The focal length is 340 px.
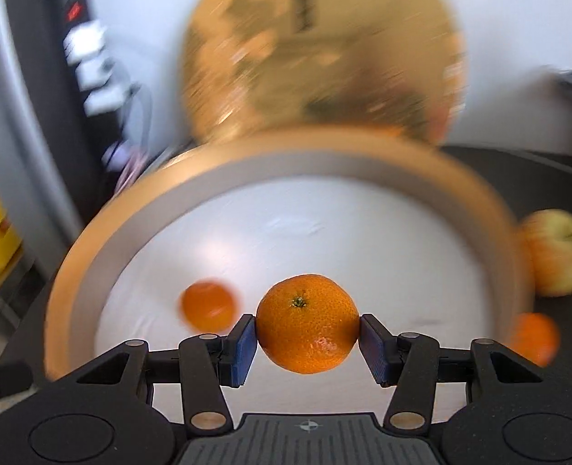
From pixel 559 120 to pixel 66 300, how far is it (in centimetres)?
67.3

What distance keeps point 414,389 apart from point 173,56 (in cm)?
56.5

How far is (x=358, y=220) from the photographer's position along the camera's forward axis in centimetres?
33.1

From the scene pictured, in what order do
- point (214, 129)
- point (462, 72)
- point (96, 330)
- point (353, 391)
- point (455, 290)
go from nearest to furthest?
point (353, 391)
point (455, 290)
point (96, 330)
point (462, 72)
point (214, 129)

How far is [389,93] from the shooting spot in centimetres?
34.2

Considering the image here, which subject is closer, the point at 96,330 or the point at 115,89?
the point at 96,330

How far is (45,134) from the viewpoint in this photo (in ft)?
1.340

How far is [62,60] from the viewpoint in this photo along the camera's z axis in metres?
0.393

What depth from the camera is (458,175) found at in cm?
26.6

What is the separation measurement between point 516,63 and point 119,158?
2.049ft

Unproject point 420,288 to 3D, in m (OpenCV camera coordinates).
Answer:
(0.108, 0.045, 0.254)

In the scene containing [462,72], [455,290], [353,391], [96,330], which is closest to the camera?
[353,391]

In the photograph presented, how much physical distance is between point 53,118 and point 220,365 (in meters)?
0.522

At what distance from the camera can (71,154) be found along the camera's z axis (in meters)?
0.466

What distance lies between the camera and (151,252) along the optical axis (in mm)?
348

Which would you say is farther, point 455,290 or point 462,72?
point 462,72

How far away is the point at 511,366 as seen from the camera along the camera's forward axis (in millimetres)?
69

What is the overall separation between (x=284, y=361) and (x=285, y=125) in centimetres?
32.8

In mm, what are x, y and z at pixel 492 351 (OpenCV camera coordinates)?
(56, 32, 75)

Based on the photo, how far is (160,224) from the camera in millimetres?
373

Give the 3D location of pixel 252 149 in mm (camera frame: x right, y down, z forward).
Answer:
(-39, -96, 384)

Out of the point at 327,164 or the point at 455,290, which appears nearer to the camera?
the point at 455,290

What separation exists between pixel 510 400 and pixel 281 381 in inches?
7.24
